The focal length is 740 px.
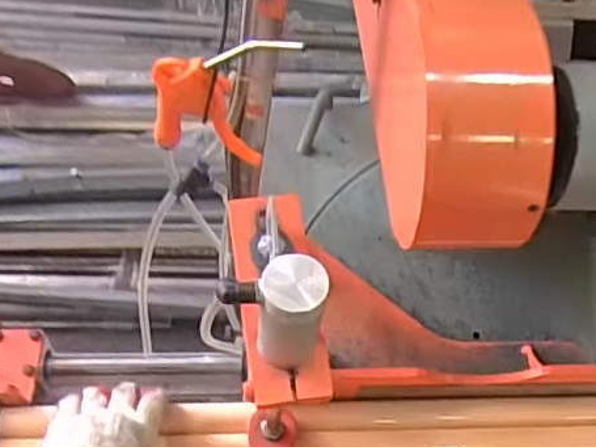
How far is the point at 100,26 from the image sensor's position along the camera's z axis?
65.01 inches

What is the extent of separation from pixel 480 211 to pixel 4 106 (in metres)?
1.309

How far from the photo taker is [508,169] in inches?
14.03

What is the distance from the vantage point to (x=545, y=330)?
0.738m

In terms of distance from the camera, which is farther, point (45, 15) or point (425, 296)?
point (45, 15)

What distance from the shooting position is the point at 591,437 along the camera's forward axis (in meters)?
0.648

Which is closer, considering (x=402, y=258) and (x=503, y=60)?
(x=503, y=60)

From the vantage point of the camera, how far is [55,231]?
1.463m

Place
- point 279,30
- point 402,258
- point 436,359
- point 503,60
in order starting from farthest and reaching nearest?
point 279,30, point 402,258, point 436,359, point 503,60

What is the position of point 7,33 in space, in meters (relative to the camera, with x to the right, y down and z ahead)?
(-0.638, -0.418, 1.642)

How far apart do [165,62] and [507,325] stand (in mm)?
434

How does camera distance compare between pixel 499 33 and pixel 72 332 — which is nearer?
pixel 499 33

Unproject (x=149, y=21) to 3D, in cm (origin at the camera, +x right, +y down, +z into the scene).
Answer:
(-32.9, -44.9, 165.0)

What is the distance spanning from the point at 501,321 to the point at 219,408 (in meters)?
0.296

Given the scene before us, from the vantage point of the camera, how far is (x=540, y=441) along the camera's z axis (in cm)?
64.8

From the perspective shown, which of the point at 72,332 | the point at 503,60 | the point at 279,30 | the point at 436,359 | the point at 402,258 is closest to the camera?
the point at 503,60

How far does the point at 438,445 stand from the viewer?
641 mm

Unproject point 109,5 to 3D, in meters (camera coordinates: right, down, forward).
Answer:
(-0.418, -0.483, 1.651)

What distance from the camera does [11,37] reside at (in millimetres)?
1648

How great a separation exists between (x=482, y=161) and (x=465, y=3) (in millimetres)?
87

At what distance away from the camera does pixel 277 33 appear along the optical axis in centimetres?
159.5

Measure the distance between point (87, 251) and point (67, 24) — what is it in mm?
534

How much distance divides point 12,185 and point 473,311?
1045mm
